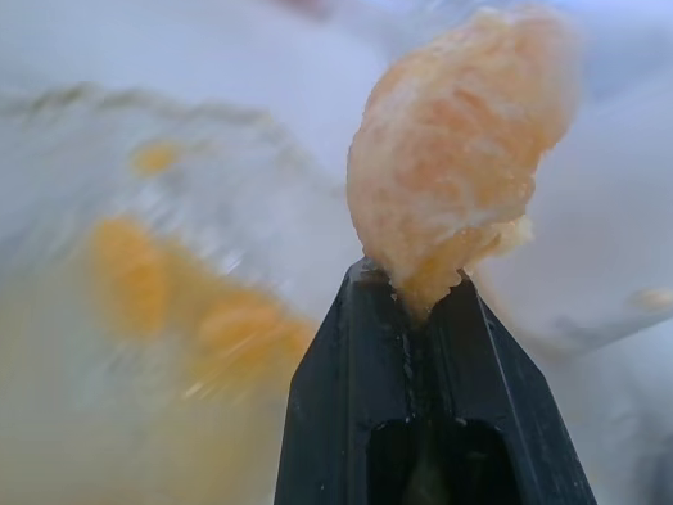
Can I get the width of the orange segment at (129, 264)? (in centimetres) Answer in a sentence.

The real width of the orange segment at (129, 264) is roughly 2.2 cm.

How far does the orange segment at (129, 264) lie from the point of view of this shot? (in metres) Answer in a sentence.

Relative to the camera, the orange segment at (129, 264) sits at a depth of 0.180 m.

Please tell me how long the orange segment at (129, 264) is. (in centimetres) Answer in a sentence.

The actual length of the orange segment at (129, 264) is close to 4.4 cm.

